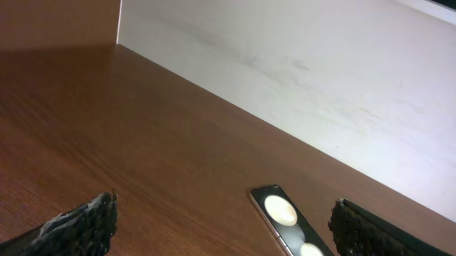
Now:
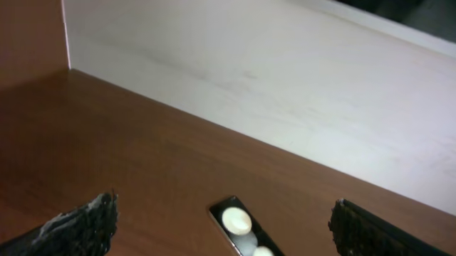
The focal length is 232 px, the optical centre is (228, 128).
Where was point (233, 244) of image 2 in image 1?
[277, 233]
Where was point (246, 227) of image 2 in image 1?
[292, 219]
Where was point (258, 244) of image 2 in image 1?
[306, 240]
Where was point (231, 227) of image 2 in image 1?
[274, 216]
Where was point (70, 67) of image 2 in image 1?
[117, 43]
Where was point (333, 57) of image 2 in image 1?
[399, 52]
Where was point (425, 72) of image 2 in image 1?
out of view
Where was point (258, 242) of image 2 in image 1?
[306, 237]
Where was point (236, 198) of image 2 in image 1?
[279, 188]
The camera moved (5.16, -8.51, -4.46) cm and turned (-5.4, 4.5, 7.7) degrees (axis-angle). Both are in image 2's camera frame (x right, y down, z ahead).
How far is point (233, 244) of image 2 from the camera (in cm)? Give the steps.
Match in image 1: (277, 233)
Lens distortion: small
With the camera's turn undone = (277, 233) rotated by (5.4, -4.5, -7.7) degrees = (268, 201)
Parallax in y = 201 - 244 = -43 px
Pixels from centre = 201 - 128 = 73 px
Depth = (focal length * move down - pixels from centre * move ahead) / parallax = (232 * (-8.51) - 73 * (-4.46)) / (-43) = (-1974.32 - (-325.58)) / (-43) = -1648.74 / (-43) = 38.3 cm
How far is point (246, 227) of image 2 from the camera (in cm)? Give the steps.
Match in image 1: (292, 219)
Lens distortion: small
With the camera's turn undone = (292, 219) rotated by (5.4, -4.5, -7.7) degrees = (281, 186)
Parallax in y = 186 - 227 = -41 px
Pixels from centre = 186 - 128 = 58 px
Depth = (focal length * move down - pixels from centre * move ahead) / parallax = (232 * (-8.51) - 58 * (-4.46)) / (-41) = (-1974.32 - (-258.68)) / (-41) = -1715.64 / (-41) = 41.8 cm
